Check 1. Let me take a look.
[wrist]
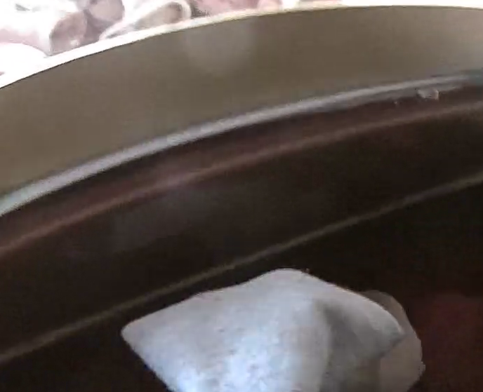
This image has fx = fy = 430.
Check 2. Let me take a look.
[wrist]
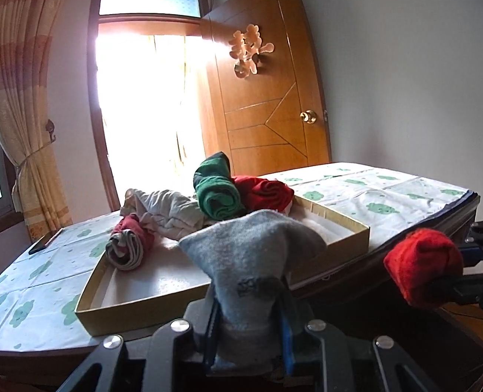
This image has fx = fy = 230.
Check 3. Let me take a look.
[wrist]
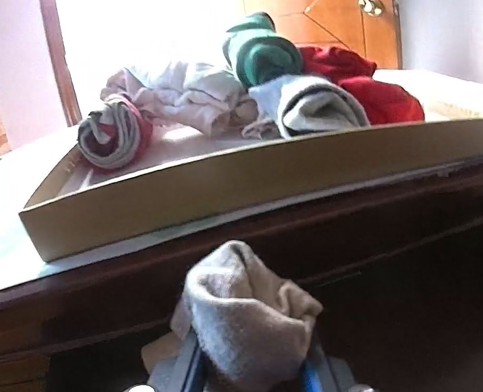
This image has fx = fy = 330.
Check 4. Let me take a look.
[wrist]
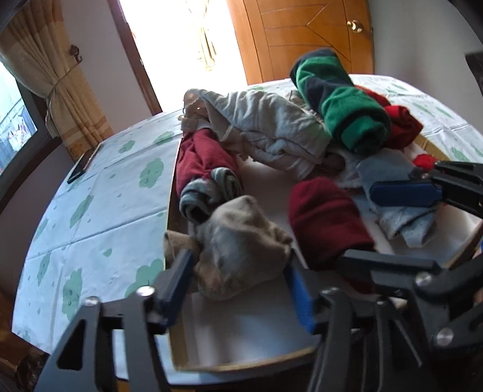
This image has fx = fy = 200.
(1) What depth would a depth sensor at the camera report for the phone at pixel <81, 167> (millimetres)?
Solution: about 372 mm
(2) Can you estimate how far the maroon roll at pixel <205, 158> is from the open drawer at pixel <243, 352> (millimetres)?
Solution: about 139 mm
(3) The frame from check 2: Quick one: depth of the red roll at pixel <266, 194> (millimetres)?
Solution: about 302 mm
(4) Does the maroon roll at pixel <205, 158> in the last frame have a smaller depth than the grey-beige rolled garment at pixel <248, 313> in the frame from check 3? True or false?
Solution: false
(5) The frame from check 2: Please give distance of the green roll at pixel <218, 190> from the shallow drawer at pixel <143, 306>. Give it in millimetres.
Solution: about 153 mm
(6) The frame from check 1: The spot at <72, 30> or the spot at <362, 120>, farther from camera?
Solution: the spot at <72, 30>
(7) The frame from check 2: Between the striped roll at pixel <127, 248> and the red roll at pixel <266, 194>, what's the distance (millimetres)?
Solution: about 191 mm
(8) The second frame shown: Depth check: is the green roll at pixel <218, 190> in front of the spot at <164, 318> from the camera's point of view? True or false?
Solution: false
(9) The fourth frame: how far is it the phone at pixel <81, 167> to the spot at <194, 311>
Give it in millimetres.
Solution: about 484 mm
